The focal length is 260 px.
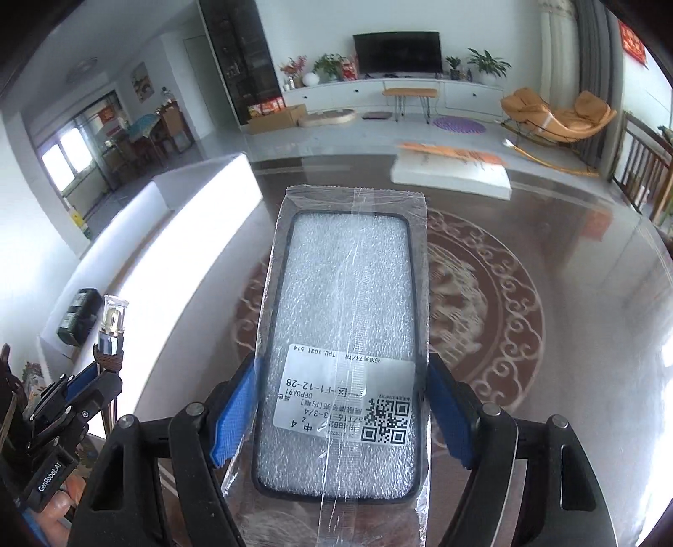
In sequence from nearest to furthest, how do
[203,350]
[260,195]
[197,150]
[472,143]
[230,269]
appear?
[203,350] → [230,269] → [260,195] → [472,143] → [197,150]

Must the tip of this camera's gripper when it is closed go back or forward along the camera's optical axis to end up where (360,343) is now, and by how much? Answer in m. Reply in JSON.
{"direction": "back", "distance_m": 0.036}

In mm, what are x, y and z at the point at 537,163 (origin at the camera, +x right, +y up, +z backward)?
(1439, 917, -1316)

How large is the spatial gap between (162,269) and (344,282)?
0.946 ft

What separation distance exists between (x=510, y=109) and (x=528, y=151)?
1.178 ft

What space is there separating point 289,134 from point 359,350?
2816 mm

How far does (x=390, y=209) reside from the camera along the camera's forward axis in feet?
0.419

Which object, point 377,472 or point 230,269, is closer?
point 377,472

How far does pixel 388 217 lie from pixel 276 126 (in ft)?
10.049

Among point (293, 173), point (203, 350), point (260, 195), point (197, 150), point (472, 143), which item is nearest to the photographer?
point (203, 350)

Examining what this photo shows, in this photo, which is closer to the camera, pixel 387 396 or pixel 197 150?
pixel 387 396

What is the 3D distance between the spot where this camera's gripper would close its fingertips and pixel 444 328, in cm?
15.6

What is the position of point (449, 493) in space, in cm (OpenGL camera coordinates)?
(9.0, -16.9, -15.1)

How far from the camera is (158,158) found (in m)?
3.162

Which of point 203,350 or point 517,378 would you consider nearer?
point 517,378

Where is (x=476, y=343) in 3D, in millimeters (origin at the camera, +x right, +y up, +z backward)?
(134, -54, -228)

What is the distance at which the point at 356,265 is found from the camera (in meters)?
0.110

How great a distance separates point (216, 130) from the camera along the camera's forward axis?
11.850 ft

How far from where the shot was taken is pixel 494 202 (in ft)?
1.156

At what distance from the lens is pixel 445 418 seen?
7.1cm

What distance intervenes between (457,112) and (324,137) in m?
1.389

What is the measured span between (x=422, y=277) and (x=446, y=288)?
184 millimetres

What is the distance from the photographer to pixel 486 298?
25.6cm

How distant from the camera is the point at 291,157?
57.6 centimetres

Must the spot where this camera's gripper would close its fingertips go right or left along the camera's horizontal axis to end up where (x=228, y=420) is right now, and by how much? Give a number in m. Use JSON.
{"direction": "left", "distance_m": 0.034}

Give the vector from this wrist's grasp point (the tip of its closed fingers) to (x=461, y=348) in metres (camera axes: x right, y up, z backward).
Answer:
(0.117, -0.022, -0.100)

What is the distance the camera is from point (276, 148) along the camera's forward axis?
213.7 cm
